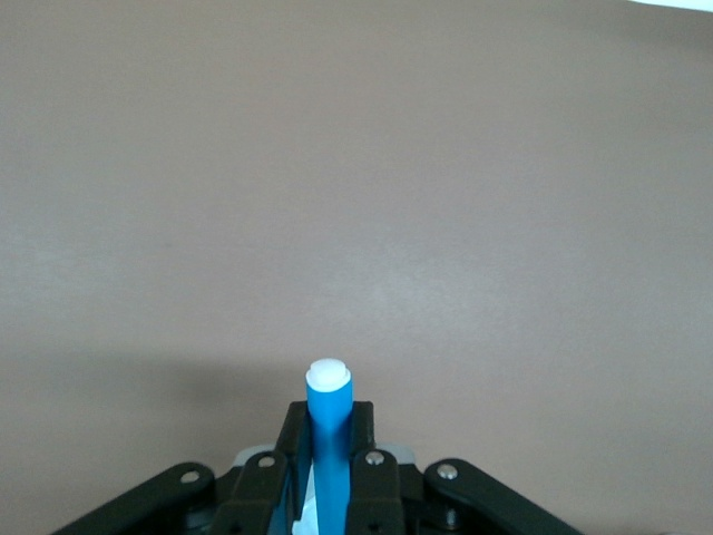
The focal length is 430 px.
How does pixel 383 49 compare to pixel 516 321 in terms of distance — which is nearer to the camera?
pixel 516 321

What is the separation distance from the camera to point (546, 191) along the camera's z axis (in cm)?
41.4

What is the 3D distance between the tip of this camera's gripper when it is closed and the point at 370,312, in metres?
0.23

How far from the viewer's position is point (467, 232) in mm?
405

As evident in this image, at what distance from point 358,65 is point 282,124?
97 mm

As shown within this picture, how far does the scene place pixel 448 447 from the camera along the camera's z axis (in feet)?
1.23

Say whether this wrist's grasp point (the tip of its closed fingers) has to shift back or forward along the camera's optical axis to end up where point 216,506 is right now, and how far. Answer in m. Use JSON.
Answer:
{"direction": "back", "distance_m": 0.057}

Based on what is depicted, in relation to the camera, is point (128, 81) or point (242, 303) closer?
point (242, 303)

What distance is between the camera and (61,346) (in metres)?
0.37

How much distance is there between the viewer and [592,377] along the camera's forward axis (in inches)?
15.33

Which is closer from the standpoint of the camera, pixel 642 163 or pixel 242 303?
pixel 242 303

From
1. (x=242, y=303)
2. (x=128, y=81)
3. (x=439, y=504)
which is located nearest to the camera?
(x=439, y=504)

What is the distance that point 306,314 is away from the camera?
387mm

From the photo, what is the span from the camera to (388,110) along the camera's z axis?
419mm

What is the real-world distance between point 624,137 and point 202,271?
42.9 centimetres

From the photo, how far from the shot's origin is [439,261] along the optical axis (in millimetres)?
400

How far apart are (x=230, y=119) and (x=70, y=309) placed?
0.736ft

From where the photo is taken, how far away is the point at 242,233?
1.297 ft

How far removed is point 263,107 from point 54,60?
207 mm

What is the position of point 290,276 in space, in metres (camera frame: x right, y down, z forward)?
(-0.062, 0.007, 0.391)

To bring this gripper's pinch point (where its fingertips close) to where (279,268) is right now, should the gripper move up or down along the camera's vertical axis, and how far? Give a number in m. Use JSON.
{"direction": "up", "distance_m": 0.061}

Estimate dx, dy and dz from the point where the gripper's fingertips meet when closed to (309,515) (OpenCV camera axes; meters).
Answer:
(-0.009, 0.038, 0.006)

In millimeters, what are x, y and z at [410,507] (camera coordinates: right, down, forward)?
(13, 59, 106)

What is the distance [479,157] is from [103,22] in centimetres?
39.3

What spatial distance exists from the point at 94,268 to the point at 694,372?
1.826ft

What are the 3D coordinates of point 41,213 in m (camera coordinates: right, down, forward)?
(-0.290, -0.051, 0.390)

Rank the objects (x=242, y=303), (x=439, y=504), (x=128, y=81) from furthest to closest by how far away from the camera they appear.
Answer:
(x=128, y=81) > (x=242, y=303) > (x=439, y=504)
